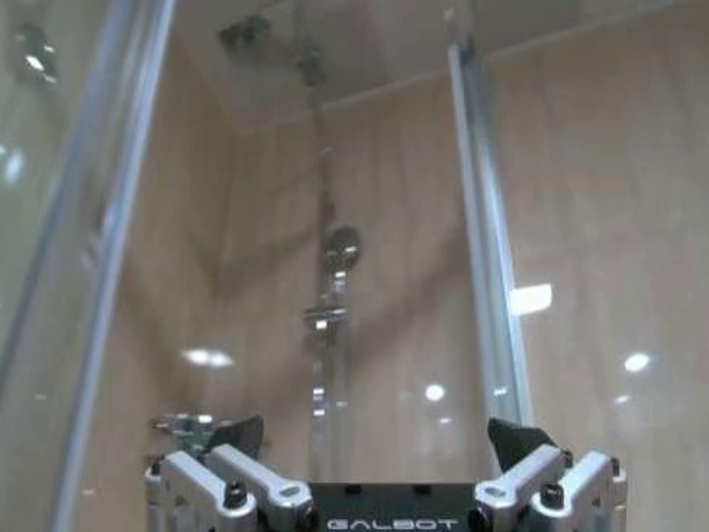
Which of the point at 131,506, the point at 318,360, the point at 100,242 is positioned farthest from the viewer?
the point at 318,360

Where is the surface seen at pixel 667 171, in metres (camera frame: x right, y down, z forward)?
(0.784, -0.177, 1.170)

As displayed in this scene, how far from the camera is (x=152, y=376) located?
111.3cm

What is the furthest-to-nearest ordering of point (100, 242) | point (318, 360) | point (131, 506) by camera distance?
point (318, 360) > point (131, 506) > point (100, 242)

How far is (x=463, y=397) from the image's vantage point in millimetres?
1115

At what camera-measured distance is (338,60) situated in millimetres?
1470

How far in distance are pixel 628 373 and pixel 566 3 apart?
864mm

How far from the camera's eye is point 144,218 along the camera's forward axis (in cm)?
116.0

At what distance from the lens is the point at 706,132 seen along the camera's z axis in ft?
3.863

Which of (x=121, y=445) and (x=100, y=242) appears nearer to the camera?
(x=100, y=242)

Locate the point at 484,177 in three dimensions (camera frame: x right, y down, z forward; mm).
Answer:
(232, -119, 835)

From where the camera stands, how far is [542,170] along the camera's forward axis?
128.7 cm

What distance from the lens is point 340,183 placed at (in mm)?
1450

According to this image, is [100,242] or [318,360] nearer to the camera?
[100,242]

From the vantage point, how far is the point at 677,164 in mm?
1168

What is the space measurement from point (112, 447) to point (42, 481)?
608 millimetres

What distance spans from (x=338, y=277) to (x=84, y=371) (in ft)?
2.883

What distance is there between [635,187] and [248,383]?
107.6cm

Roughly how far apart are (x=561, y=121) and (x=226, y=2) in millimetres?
986

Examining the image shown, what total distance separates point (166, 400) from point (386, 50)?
98.4 centimetres

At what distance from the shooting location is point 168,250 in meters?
1.224

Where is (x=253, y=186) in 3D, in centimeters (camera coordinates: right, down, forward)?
(-33.8, -20.2, 157.3)

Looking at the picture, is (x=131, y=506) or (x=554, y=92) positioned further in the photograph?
(x=554, y=92)
